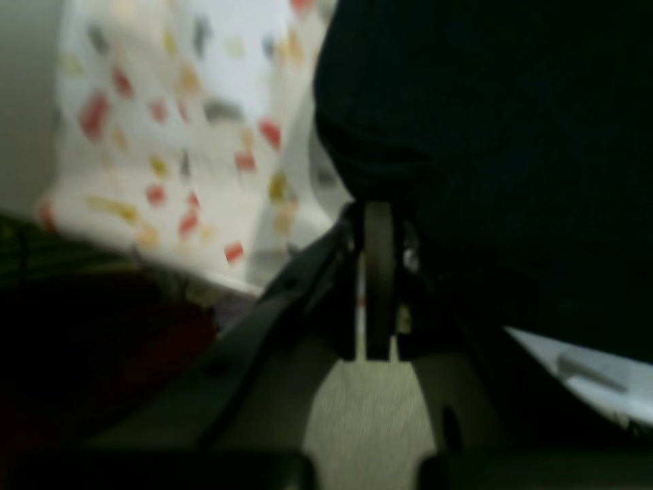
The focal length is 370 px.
Prompt: Give a pixel on the black cloth, and its distance along the optical axis in inches. Write 'n/a' for anything that's not in the picture.
Response: <575, 171>, 5.1 inches

Prompt: Let me check the distance from the spot at pixel <8, 55> to the spot at pixel <517, 214>. [inches] Leave out the unit.
Response: 10.4

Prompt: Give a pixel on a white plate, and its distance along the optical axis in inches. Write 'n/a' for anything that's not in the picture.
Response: n/a

